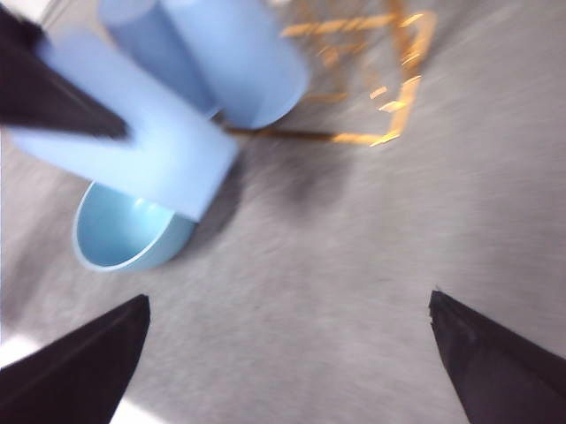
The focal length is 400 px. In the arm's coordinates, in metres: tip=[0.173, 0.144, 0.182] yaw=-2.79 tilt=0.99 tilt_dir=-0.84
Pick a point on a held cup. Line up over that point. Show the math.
Held cup: at (133, 141)
Spot straight below the gripper: (420, 376)
Error right in the image ≈ -0.065 m
Error up in the image ≈ 0.074 m
Image right, in the arm's axes = (cos(yaw), sin(yaw)) = (cos(-2.79), sin(-2.79)) = (-0.939, -0.344)
Image up, in the arm's axes = (-sin(yaw), cos(yaw)) = (0.344, -0.939)
Move = error right × image right + error up × image up = -0.065 × (-0.939, -0.344) + 0.074 × (0.344, -0.939) = (0.086, -0.047) m
Target = tip + move = (0.173, 0.144) + (0.086, -0.047) = (0.259, 0.097) m
Distance to move = √(0.086² + (-0.047)²) = 0.098 m
Lined up to begin with (within 0.02 m)? 0.098 ≥ 0.02, so no
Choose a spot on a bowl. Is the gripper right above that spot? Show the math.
Bowl: at (123, 239)
Spot straight below the gripper: (420, 376)
Error right in the image ≈ -0.251 m
Error up in the image ≈ 0.131 m
Image right, in the arm's axes = (cos(yaw), sin(yaw)) = (cos(-2.79), sin(-2.79)) = (-0.939, -0.344)
Image up, in the arm's axes = (-sin(yaw), cos(yaw)) = (0.344, -0.939)
Move = error right × image right + error up × image up = -0.251 × (-0.939, -0.344) + 0.131 × (0.344, -0.939) = (0.281, -0.037) m
Target = tip + move = (0.173, 0.144) + (0.281, -0.037) = (0.454, 0.107) m
Distance to move = √(0.281² + (-0.037)²) = 0.283 m
Lined up (within 0.02 m)? 0.283 ≥ 0.02, so no
